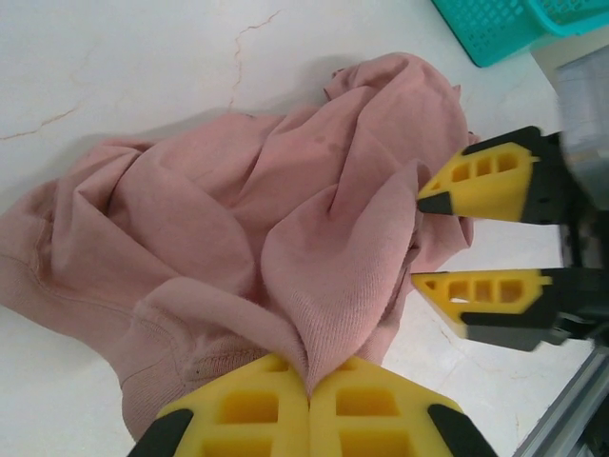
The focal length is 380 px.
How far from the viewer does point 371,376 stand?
0.07 m

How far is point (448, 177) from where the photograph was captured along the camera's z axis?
0.680ft

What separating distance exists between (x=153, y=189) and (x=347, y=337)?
17.9 cm

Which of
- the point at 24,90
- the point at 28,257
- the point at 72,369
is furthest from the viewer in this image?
the point at 24,90

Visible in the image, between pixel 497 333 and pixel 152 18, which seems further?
pixel 152 18

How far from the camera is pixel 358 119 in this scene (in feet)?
1.00

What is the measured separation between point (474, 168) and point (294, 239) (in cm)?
10.9

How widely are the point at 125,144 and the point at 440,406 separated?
0.25 meters

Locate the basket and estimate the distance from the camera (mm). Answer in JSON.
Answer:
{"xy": [504, 24], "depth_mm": 440}

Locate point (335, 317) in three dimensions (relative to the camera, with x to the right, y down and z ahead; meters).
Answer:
(0.007, 0.021, 0.087)

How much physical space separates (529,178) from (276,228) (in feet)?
0.46

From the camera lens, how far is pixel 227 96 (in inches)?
13.15

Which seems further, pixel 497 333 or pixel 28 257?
pixel 28 257

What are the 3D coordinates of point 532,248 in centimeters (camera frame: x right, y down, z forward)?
(26.3, 2.3, 42.9)

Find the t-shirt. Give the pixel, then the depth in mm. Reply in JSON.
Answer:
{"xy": [285, 200], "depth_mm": 271}

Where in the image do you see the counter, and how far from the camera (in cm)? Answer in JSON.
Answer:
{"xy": [143, 57], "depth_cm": 31.4}

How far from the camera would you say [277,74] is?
36.4 centimetres

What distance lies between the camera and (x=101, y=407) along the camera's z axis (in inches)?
8.89

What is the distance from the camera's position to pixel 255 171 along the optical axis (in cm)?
26.4

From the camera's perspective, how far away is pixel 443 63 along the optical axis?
18.86 inches
